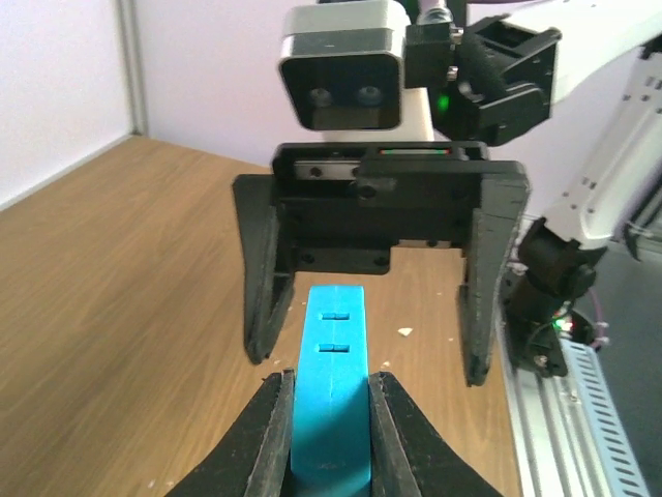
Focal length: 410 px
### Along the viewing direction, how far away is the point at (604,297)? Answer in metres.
0.640 metres

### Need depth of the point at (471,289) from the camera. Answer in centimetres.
15.2 centimetres

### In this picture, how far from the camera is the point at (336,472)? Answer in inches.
3.0 inches

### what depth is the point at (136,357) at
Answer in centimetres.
42.0 centimetres

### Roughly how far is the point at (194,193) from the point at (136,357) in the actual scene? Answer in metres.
0.339 metres

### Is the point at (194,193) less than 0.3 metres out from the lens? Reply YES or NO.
NO

